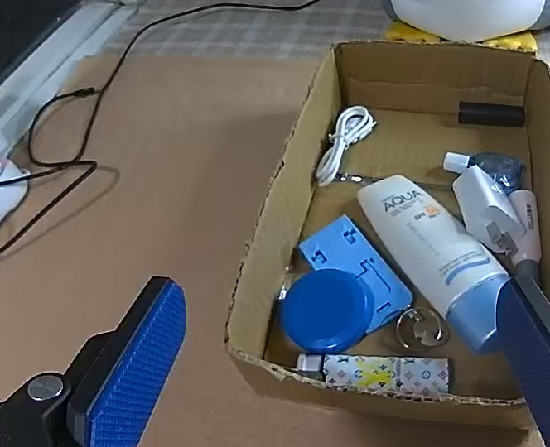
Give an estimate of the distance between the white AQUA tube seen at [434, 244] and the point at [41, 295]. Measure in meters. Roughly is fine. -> 0.28 meters
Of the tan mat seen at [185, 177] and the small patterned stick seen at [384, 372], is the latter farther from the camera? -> No
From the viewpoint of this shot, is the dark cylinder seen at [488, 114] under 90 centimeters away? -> Yes
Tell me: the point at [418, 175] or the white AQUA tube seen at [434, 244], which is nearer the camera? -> The white AQUA tube seen at [434, 244]
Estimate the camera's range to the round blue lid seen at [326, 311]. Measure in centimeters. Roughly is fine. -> 28 centimeters
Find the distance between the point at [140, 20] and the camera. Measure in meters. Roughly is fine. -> 0.59 meters
